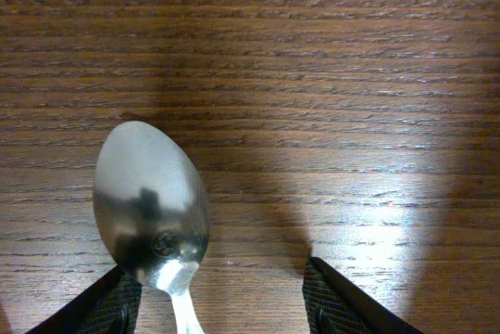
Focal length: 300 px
The spoon lies roughly 1.5 inches from the fingertips.
